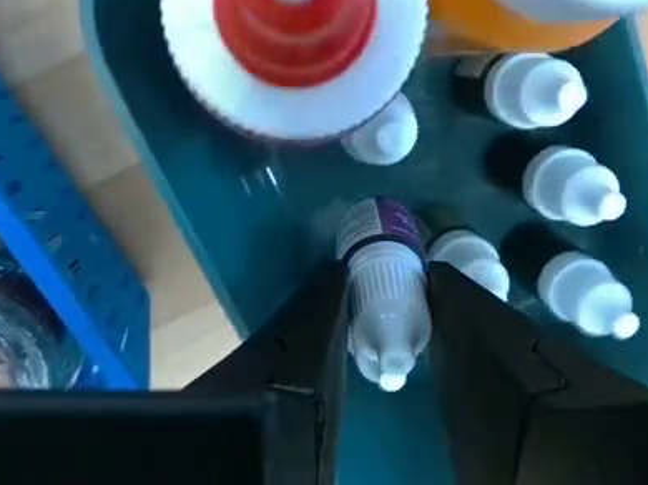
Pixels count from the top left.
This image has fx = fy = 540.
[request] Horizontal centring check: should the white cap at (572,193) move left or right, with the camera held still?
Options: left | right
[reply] left
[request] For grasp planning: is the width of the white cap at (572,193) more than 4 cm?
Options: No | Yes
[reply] No
